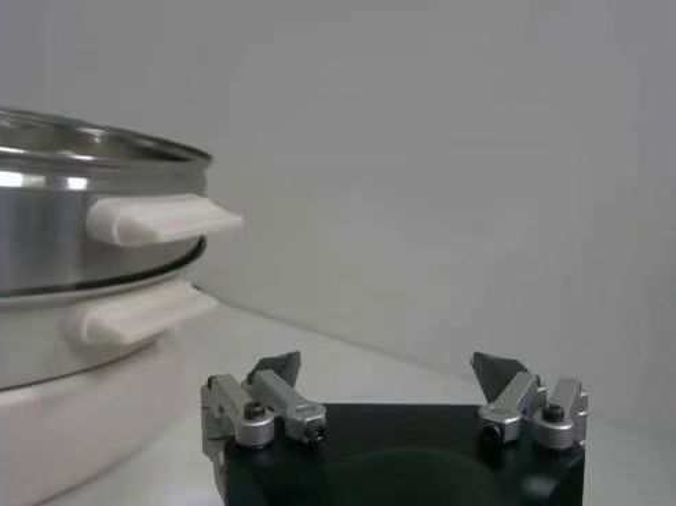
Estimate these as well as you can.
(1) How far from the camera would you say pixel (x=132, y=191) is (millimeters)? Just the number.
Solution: 268
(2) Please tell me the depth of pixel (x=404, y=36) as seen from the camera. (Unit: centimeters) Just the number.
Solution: 50.3
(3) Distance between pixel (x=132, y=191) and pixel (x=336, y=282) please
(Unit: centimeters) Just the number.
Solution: 34.8
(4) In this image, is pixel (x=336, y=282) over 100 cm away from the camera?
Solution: No
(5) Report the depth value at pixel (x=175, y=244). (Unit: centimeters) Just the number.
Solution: 32.7
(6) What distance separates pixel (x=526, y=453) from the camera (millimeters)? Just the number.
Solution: 138
